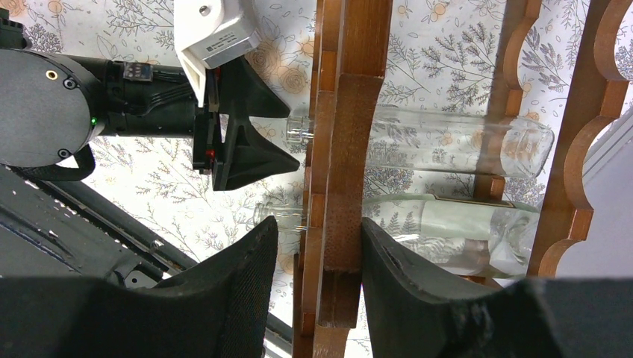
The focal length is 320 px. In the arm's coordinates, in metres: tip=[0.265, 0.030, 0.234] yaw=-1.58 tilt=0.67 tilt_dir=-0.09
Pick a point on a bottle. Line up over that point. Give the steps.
Bottle: pixel (420, 141)
Spot straight below the gripper: (317, 222)
Offset right in the image: about 0.135 m
Offset up in the image: about 0.017 m
Image right, in the arm's axes = (cos(yaw), sin(yaw)) = (cos(-1.58), sin(-1.58)) = (-0.009, -1.000)
Image up, in the arm's axes = (-sin(yaw), cos(yaw)) = (1.000, -0.009)
Move = offset right * image right + offset up * image up = 0.135 * (-0.009, -1.000) + 0.017 * (1.000, -0.009) = (0.016, -0.135) m
New position = tip + move = (0.265, 0.030) + (0.016, -0.135) = (0.281, -0.105) m
Distance to move = sqrt(0.016^2 + (-0.135)^2) = 0.136 m
Lined up to begin with (within 0.02 m)? 0.136 >= 0.02, so no
